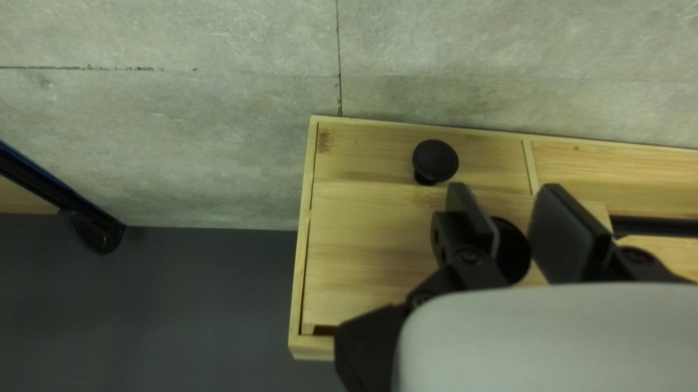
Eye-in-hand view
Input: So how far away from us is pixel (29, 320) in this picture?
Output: 51.3 cm
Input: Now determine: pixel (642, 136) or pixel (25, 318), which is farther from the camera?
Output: pixel (25, 318)
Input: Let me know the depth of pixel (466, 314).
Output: 7.6 cm
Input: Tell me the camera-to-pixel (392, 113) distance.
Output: 28.1 cm
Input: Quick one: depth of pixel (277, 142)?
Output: 33.1 cm
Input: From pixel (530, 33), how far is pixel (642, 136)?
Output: 16.1 cm
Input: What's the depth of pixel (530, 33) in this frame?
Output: 21.2 cm
